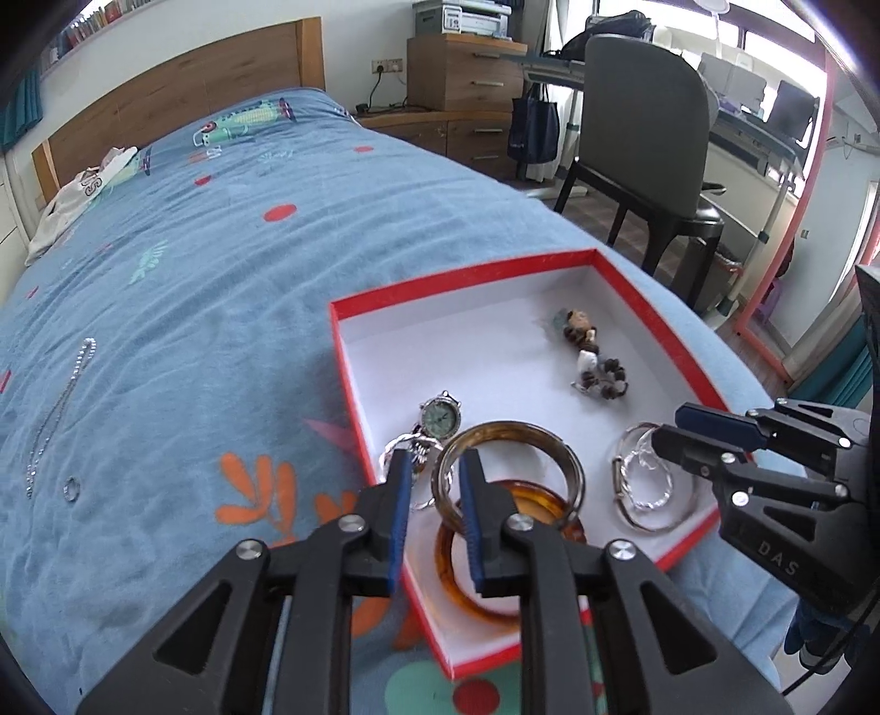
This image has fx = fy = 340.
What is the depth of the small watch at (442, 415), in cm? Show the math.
Real size ≈ 2.5 cm
Opposite edges: (420, 428), (460, 407)
Size in the image = √((460 − 420)² + (428 − 407)²) = 45 px
Depth = focal length × real size ÷ size in the image = 340 × 2.5 ÷ 45 = 18.9 cm
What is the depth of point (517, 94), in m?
1.259
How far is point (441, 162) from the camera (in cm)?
49.9
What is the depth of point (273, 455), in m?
0.168
